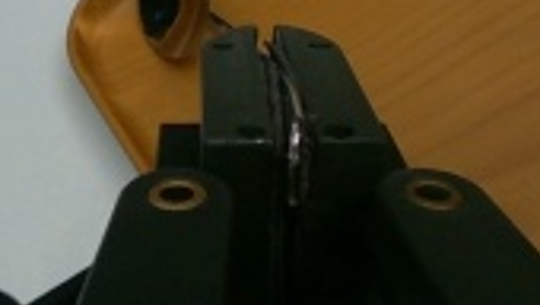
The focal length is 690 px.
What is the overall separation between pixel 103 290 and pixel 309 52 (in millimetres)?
59

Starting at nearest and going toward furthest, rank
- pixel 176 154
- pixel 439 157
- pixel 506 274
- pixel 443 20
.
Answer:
pixel 506 274 < pixel 176 154 < pixel 439 157 < pixel 443 20

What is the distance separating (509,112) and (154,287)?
16.2 centimetres

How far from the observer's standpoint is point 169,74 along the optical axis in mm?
222

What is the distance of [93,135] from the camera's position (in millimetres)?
218

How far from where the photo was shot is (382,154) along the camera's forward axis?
0.277ft

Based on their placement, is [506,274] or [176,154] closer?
[506,274]

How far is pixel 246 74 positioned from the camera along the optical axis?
0.100m

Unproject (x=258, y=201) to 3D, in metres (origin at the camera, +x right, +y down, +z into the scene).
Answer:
(-0.002, 0.006, 0.085)

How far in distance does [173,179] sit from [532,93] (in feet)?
0.504

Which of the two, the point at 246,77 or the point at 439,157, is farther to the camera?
the point at 439,157

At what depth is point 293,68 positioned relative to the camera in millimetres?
101

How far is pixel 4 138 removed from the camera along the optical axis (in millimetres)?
222

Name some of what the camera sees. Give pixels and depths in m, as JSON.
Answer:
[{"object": "spoon", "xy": [176, 1], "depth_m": 0.209}]

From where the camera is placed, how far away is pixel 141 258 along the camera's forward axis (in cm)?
6.6

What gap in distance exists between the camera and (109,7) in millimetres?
235

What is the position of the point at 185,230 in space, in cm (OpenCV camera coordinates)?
(-0.9, 0.8, 7.1)
